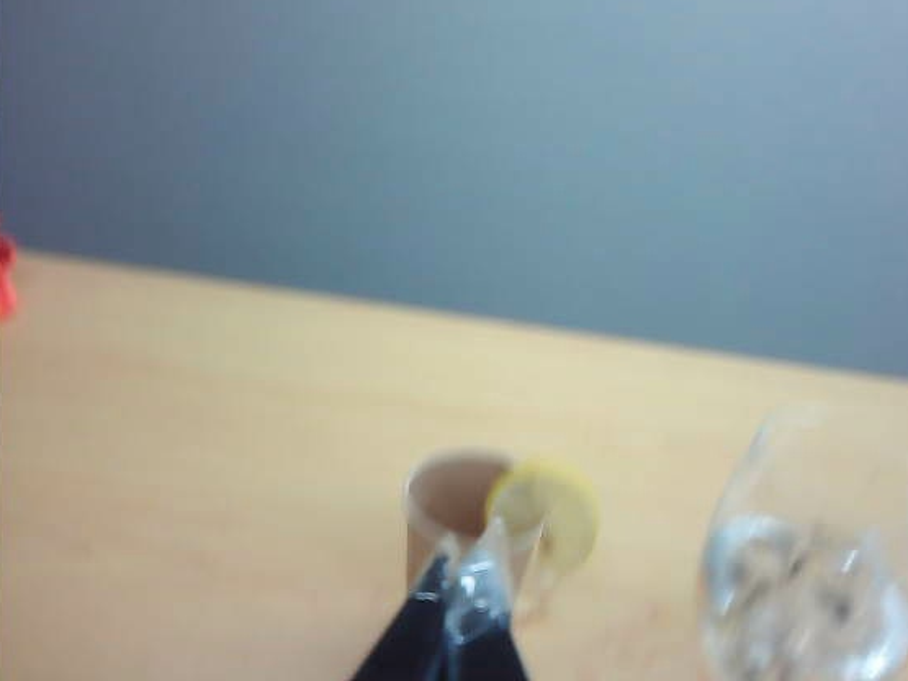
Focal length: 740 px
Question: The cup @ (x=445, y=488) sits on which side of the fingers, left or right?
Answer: left

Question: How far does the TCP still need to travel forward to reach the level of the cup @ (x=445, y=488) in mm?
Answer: 243 mm

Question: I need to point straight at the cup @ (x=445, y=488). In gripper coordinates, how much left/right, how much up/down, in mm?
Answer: left 39 mm; down 217 mm

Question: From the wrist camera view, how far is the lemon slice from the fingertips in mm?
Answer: 286 mm

